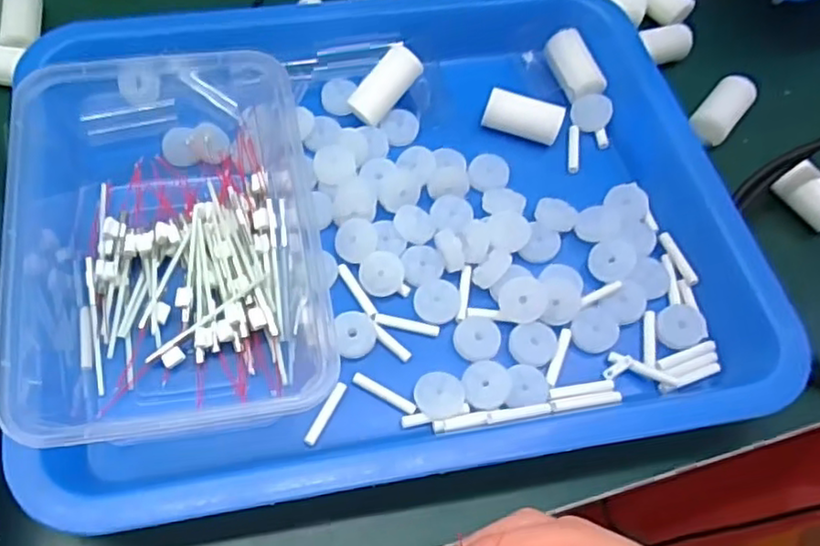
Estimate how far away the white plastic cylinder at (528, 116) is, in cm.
35.4
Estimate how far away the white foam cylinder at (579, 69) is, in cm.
37.1
